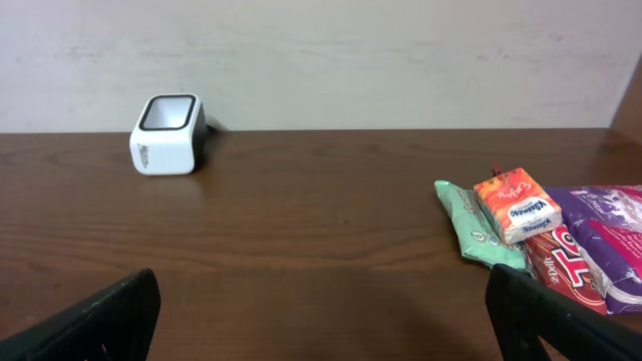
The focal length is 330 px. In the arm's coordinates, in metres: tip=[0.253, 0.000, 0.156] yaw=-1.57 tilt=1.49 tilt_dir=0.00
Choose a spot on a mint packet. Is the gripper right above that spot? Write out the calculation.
Mint packet: at (472, 234)
Where the gripper would land: below the picture
Offset right in the picture ≈ 0.148 m
Offset up in the picture ≈ 0.188 m
Picture right, in the arm's axes = (cos(yaw), sin(yaw)) = (cos(-1.57), sin(-1.57)) = (0.001, -1.000)
Picture up, in the arm's axes = (-sin(yaw), cos(yaw)) = (1.000, 0.001)
Move = offset right × picture right + offset up × picture up = 0.148 × (0.001, -1.000) + 0.188 × (1.000, 0.001) = (0.188, -0.148) m
New position = tip + move = (0.253, 0.000) + (0.188, -0.148) = (0.441, -0.148) m
Distance to move = √(0.188² + (-0.148)²) = 0.239 m
Lined up (within 0.02 m)? 0.239 ≥ 0.02, so no
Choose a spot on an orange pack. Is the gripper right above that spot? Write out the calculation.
Orange pack: at (517, 205)
Where the gripper would land: below the picture
Offset right in the picture ≈ 0.189 m
Offset up in the picture ≈ 0.197 m
Picture right, in the arm's axes = (cos(yaw), sin(yaw)) = (cos(-1.57), sin(-1.57)) = (0.001, -1.000)
Picture up, in the arm's axes = (-sin(yaw), cos(yaw)) = (1.000, 0.001)
Move = offset right × picture right + offset up × picture up = 0.189 × (0.001, -1.000) + 0.197 × (1.000, 0.001) = (0.197, -0.189) m
New position = tip + move = (0.253, 0.000) + (0.197, -0.189) = (0.450, -0.189) m
Distance to move = √(0.197² + (-0.189)²) = 0.273 m
Lined up (within 0.02 m)? 0.273 ≥ 0.02, so no
